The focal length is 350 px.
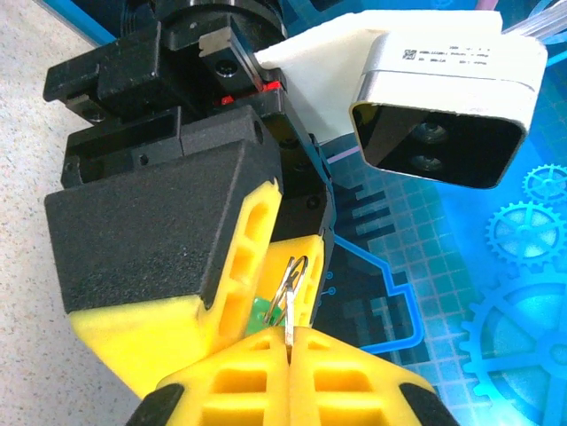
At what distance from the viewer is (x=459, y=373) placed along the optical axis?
0.61 m

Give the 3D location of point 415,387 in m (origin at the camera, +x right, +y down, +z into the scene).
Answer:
(0.024, 0.031, 0.062)

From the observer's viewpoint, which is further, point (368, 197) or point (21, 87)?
point (368, 197)

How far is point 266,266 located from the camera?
0.14 meters

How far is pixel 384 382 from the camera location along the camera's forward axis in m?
0.06

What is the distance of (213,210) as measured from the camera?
0.08 m

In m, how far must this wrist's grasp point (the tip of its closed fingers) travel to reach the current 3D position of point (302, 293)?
0.04

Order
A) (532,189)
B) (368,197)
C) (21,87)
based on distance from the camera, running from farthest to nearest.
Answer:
(368,197) → (532,189) → (21,87)

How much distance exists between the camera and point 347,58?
0.357ft

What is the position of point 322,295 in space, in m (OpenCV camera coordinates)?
(0.087, 0.179, 0.790)

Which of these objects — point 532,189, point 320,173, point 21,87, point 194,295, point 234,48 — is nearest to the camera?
point 194,295

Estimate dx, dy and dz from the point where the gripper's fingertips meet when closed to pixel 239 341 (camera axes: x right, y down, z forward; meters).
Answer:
(-0.013, -0.003, -0.005)

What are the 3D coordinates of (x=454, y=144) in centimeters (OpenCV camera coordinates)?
(4.9, -2.1, 10.0)

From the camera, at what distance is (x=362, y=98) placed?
9.4 cm

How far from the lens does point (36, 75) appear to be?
1.550 ft

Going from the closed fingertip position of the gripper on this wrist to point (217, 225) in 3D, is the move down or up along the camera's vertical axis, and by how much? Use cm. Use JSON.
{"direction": "up", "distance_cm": 3.3}

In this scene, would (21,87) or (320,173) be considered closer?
(320,173)

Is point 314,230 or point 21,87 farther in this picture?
point 21,87

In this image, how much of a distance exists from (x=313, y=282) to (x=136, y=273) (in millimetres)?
81

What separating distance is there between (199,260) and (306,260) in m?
0.07

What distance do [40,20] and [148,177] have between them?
606 millimetres

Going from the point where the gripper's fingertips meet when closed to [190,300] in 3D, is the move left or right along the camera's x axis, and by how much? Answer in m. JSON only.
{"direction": "left", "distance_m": 0.020}

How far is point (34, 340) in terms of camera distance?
1.201ft

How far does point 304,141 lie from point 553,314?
65.5 cm

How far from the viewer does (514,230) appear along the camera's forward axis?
2.099 feet

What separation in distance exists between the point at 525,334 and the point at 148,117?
0.69 meters

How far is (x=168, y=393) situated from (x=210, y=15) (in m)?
0.12
